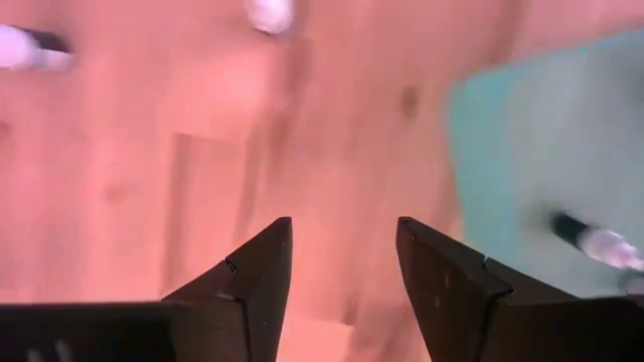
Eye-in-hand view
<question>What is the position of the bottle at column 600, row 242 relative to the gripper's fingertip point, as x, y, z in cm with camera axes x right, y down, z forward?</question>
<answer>(14.6, 1.7, 7.3)</answer>
